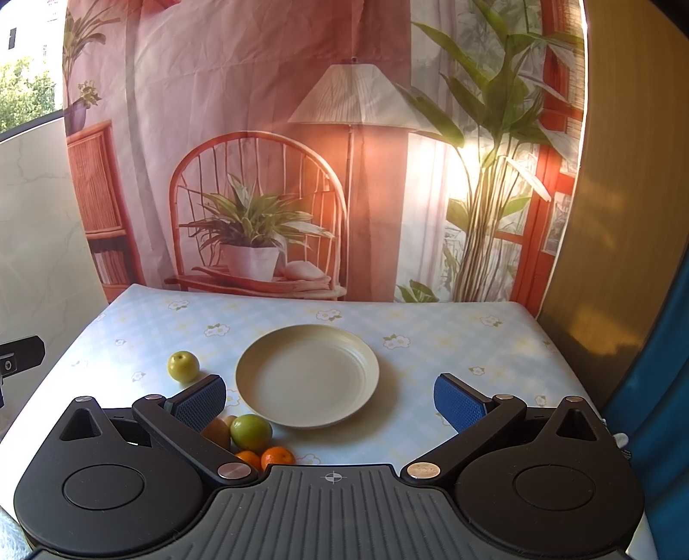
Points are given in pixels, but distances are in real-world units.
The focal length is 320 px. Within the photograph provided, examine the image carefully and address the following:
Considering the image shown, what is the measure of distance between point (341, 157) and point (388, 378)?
1.314 ft

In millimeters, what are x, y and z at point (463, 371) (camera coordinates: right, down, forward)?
(199, 106, 449)

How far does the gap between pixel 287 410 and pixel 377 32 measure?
0.628 meters

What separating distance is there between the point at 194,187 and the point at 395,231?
438 millimetres

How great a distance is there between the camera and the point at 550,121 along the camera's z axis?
1.496 ft

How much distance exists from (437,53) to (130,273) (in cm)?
88.2

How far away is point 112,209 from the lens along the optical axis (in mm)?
653

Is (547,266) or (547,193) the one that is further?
(547,266)

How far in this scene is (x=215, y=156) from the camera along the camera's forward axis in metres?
0.578

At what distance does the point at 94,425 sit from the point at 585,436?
0.440 ft

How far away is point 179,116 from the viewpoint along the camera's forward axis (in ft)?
1.744

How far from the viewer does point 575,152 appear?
471 millimetres

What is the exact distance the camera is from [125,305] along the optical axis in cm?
61.0

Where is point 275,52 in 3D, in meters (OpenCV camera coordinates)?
(-0.100, -0.451, 0.455)

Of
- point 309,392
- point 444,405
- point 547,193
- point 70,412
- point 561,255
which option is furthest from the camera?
point 561,255

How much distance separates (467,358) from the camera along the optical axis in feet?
1.550

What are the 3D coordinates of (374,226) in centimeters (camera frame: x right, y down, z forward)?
(9.0, -15.1, 64.2)

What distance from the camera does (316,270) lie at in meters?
0.701

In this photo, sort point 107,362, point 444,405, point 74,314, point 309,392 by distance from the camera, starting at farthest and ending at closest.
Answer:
point 74,314 > point 107,362 > point 309,392 > point 444,405

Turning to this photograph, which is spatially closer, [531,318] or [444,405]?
[444,405]

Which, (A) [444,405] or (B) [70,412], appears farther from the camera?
(A) [444,405]

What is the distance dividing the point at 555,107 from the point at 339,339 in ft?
2.036

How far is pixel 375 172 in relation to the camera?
0.578 meters
